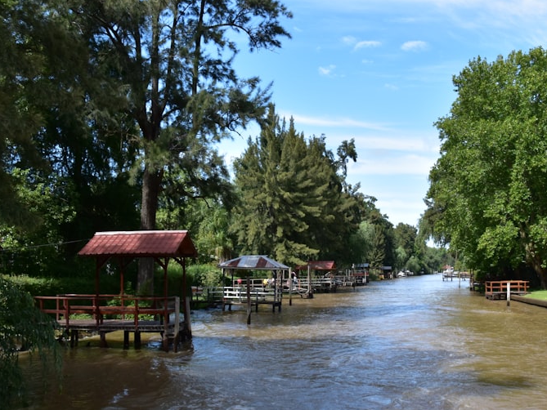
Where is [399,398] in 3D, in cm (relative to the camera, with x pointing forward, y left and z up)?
(1081, -258, -397)

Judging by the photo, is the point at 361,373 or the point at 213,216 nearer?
the point at 361,373

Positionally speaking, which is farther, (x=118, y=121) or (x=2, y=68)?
(x=118, y=121)

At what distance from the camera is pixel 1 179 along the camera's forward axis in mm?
8415

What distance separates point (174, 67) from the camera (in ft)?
80.4

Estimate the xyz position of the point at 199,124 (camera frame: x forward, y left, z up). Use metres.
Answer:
(24.72, 3.22, 3.57)

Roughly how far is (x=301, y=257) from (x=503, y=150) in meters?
25.1

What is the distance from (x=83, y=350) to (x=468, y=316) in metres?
18.3

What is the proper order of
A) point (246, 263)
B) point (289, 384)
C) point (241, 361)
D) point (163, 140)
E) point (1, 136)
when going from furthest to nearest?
1. point (246, 263)
2. point (163, 140)
3. point (241, 361)
4. point (289, 384)
5. point (1, 136)

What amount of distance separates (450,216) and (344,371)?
31.2m

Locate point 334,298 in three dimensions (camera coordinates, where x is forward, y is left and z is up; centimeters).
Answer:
(4337, -498, -758)

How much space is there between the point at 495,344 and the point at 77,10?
19.1 meters

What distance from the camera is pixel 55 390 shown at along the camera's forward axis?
12039 millimetres

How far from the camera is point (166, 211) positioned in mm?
42503

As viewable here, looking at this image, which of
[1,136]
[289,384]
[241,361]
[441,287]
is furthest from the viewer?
[441,287]

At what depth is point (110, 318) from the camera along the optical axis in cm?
2051

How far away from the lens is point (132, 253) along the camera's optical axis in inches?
660

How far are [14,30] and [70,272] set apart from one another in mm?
18070

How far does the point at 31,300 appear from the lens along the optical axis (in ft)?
32.0

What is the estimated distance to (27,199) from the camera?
21969mm

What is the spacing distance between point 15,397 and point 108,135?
17021 millimetres

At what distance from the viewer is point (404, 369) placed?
1369 cm
